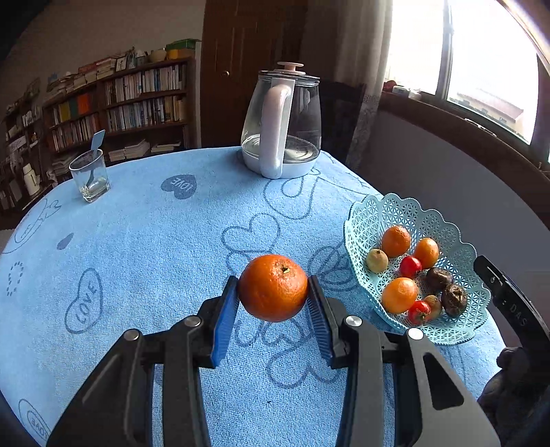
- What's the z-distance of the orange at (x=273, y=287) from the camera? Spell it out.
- Ten centimetres.
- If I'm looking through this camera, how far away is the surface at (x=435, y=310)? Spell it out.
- Sixteen centimetres.
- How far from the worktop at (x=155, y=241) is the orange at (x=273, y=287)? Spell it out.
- Nineteen centimetres.
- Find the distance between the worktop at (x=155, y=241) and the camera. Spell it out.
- Twenty-three centimetres.
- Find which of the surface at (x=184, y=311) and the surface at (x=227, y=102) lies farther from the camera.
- The surface at (x=227, y=102).
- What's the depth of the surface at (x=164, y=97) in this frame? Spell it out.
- One hundred twenty-seven centimetres.
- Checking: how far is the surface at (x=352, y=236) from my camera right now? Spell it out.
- Twenty-three centimetres.
